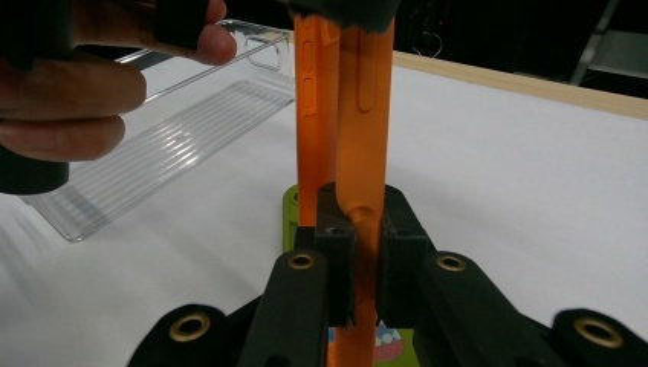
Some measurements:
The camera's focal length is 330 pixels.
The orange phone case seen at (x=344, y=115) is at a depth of 7.4 cm.
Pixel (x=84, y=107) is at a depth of 12.6 cm.
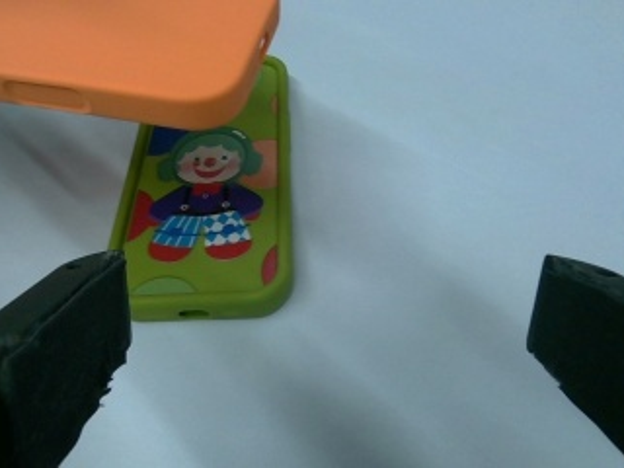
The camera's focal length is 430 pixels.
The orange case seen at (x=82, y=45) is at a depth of 12.3 cm.
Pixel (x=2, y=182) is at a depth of 20.8 cm.
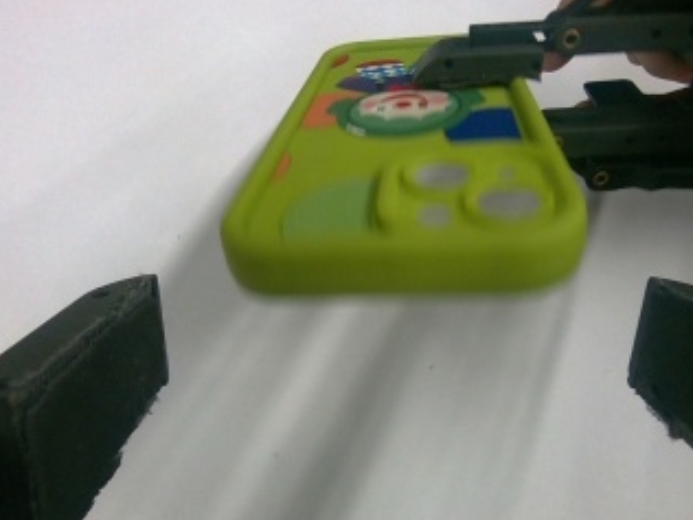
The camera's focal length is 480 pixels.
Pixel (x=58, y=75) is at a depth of 25.8 cm.
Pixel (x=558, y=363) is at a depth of 21.3 cm.
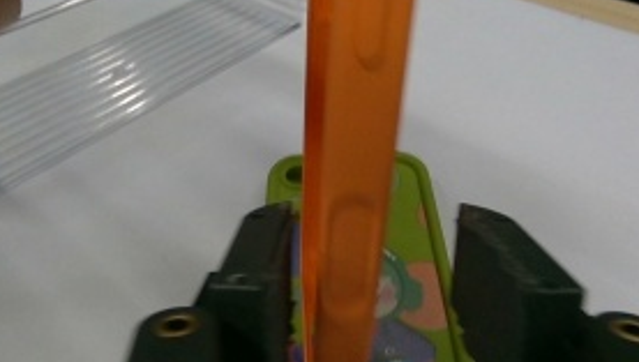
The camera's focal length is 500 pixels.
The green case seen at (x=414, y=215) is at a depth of 21.7 cm.
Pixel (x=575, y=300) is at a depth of 6.9 cm.
